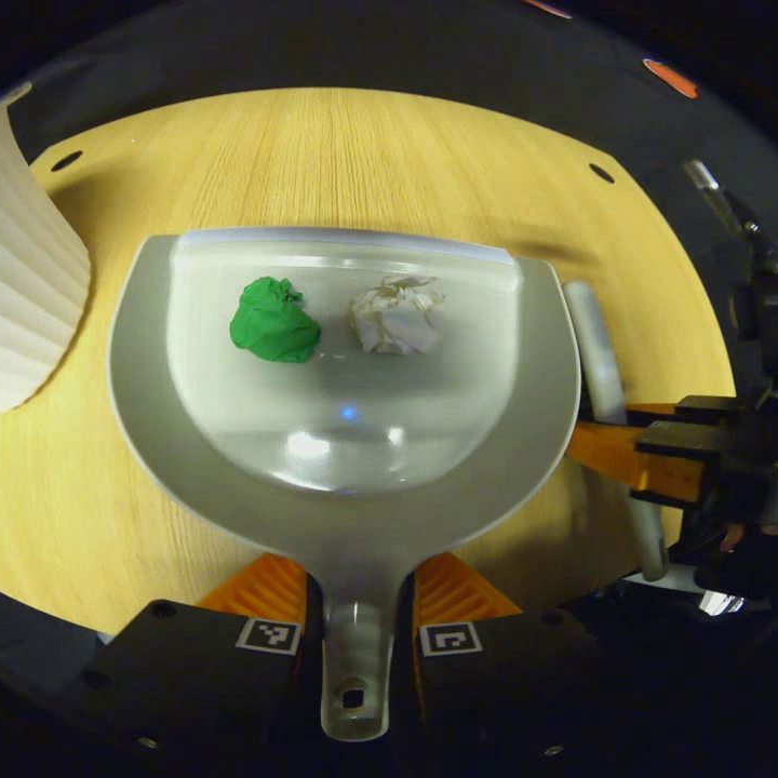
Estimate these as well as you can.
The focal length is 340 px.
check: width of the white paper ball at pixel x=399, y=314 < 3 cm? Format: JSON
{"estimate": false}

